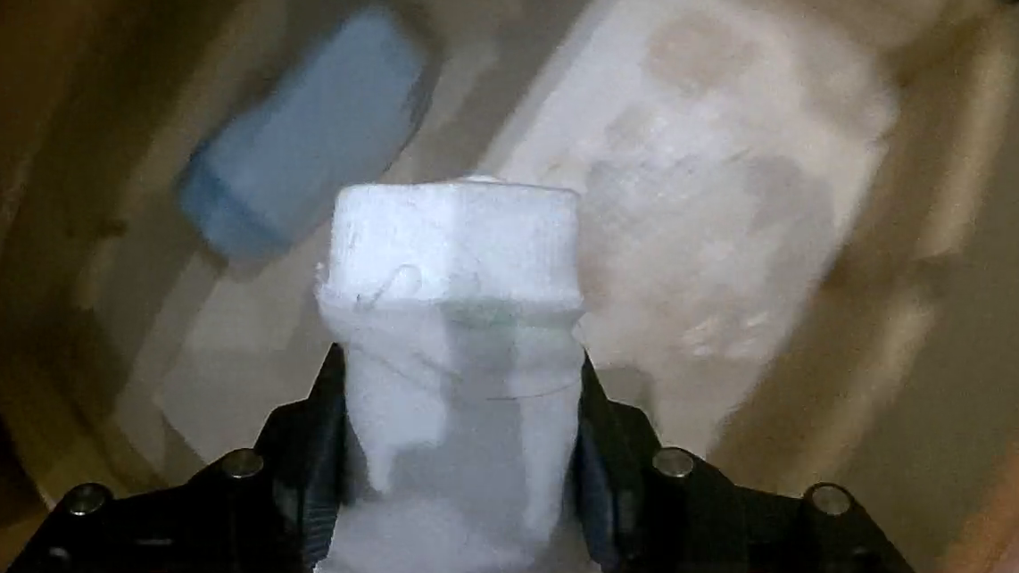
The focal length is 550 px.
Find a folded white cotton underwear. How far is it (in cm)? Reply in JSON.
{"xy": [458, 372], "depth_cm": 8.9}
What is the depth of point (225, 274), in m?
0.229
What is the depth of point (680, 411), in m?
0.174
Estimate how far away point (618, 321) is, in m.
0.185
